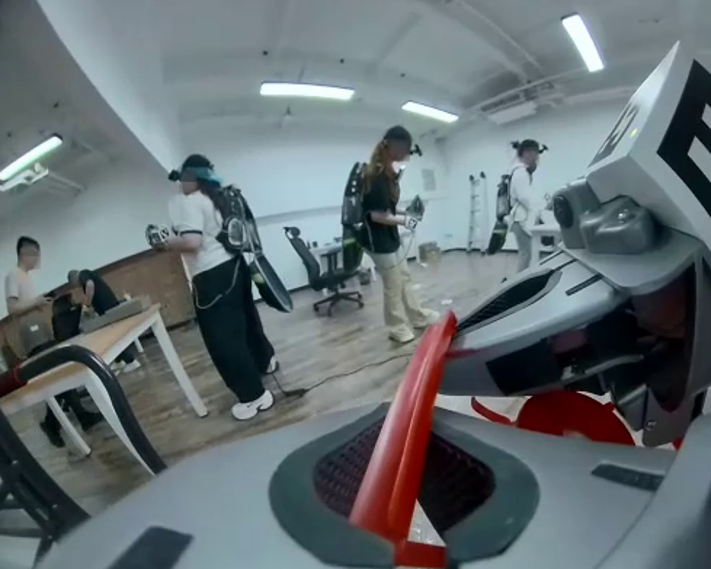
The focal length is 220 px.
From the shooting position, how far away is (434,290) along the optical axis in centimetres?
280.6

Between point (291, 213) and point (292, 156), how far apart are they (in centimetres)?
106.3

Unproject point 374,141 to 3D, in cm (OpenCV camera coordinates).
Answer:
(33.1, -310.1, 436.1)

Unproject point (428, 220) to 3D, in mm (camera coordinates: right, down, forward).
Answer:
(1822, -1659, 5340)

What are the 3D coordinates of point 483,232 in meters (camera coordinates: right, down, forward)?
(3.027, -1.299, 4.697)

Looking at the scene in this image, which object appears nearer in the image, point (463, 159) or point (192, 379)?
point (192, 379)

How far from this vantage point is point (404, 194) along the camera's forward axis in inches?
193.68

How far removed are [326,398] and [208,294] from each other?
0.89 metres

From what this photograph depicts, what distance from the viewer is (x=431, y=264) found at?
4.54 meters

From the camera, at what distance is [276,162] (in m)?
3.74

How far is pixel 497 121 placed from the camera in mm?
3353

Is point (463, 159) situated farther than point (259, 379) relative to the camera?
Yes

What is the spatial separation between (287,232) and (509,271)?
10.799ft

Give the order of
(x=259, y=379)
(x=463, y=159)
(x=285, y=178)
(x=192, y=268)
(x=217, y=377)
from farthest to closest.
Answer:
(x=463, y=159), (x=285, y=178), (x=217, y=377), (x=259, y=379), (x=192, y=268)

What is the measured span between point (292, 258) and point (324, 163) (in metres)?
1.94

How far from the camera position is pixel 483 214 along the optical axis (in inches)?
180.34

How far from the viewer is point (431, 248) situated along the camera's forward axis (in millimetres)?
5044

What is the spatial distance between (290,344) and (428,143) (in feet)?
18.22

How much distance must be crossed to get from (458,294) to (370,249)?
1.48m

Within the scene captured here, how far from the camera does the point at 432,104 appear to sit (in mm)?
3548

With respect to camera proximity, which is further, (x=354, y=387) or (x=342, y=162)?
(x=342, y=162)

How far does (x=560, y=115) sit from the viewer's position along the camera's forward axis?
2.40m

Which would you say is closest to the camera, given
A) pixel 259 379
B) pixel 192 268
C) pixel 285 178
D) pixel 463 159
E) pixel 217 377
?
pixel 192 268
